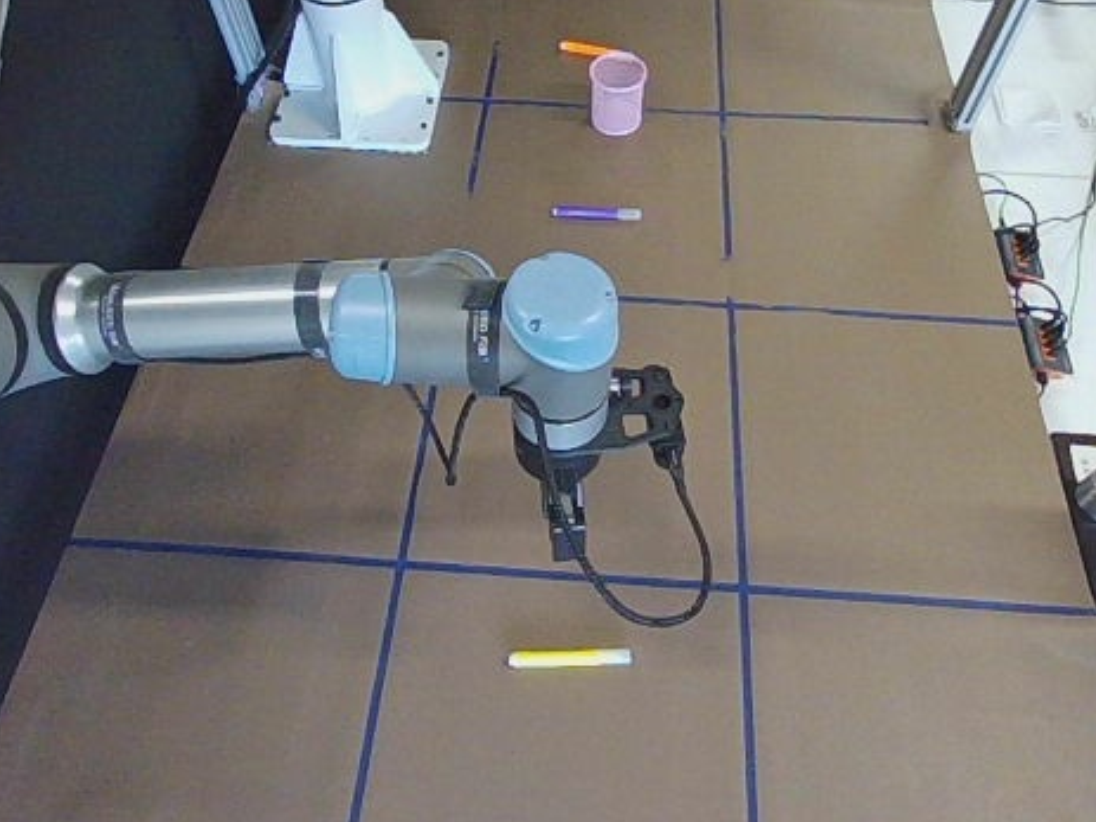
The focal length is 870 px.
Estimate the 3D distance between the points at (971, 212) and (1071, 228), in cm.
24.7
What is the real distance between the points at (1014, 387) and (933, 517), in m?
0.235
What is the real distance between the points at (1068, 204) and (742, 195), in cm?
59.6
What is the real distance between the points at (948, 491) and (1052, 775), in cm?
31.5
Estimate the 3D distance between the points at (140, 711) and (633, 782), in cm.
52.7
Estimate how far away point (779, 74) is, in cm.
151.9
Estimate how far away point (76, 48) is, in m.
1.110
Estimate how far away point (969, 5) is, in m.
1.798
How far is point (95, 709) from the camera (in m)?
0.932
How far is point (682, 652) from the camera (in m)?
0.966
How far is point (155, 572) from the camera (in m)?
1.016
